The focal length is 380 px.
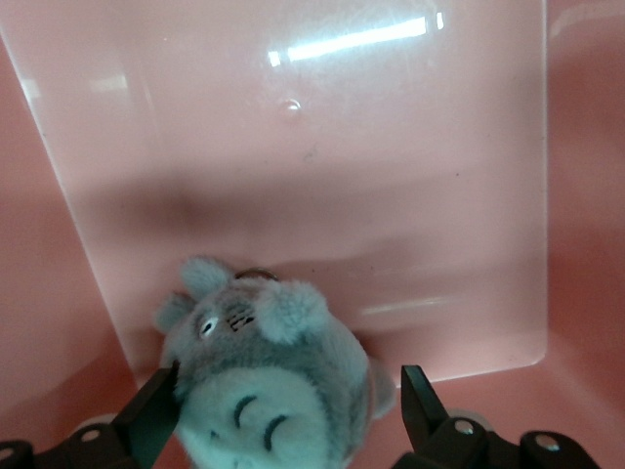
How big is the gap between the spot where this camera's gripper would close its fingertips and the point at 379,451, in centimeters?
5.6

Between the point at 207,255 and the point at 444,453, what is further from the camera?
the point at 207,255

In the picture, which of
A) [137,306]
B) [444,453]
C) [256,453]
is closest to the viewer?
[444,453]

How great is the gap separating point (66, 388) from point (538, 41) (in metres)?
0.244

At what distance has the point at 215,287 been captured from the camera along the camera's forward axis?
0.168 m

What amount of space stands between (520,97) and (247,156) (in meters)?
0.119

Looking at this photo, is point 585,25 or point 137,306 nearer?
point 585,25

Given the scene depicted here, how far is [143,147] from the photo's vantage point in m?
0.164

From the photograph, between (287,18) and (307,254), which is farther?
(307,254)

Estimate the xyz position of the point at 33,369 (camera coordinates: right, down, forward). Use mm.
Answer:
(-109, 52, 145)

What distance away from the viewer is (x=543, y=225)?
0.175m

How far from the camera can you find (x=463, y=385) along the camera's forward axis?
196mm

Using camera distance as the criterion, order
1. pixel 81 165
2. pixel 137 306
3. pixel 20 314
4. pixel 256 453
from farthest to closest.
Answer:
pixel 137 306 → pixel 81 165 → pixel 20 314 → pixel 256 453

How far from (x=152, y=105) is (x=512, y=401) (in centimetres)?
21.5

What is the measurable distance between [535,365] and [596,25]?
15.7 centimetres

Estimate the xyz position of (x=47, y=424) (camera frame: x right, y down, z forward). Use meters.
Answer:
(-0.106, 0.074, 0.148)

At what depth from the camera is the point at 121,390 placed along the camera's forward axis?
19.1 cm

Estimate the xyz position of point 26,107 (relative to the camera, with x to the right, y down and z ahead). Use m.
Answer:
(-0.122, -0.054, 0.158)

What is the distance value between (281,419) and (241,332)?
1.23 inches

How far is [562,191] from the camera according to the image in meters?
0.160

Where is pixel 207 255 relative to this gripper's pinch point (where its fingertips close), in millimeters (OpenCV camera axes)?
(-40, -51, 15)

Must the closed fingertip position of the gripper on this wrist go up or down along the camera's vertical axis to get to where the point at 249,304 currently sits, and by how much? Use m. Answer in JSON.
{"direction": "up", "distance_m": 0.034}

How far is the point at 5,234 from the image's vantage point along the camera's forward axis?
0.143 meters

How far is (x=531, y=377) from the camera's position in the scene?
192mm

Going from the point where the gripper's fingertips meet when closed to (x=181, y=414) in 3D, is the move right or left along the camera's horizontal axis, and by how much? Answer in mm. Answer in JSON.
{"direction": "left", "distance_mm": 38}

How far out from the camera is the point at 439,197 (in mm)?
171

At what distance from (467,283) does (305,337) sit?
0.098m
